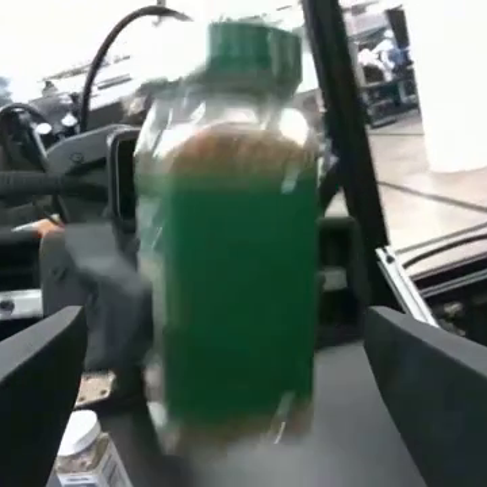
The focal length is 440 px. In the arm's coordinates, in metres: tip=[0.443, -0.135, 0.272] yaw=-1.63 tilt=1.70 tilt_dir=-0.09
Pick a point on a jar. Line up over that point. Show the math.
Jar: at (227, 244)
Going straight down, the gripper lands at: (228, 323)
Gap right in the picture ≈ 0.005 m
Gap up in the picture ≈ 0.004 m
Picture right, in the arm's axes = (cos(yaw), sin(yaw)) = (cos(-1.63), sin(-1.63)) = (-0.059, -0.998)
Picture up, in the arm's axes = (-sin(yaw), cos(yaw)) = (0.998, -0.059)
Move = gap right * picture right + gap up * picture up = 0.005 * (-0.059, -0.998) + 0.004 * (0.998, -0.059) = (0.004, -0.005) m
New position = tip + move = (0.443, -0.135) + (0.004, -0.005) = (0.447, -0.140) m
Distance to move = sqrt(0.004^2 + (-0.005)^2) = 0.006 m
Lined up already (within 0.02 m)? 0.006 < 0.02, so yes
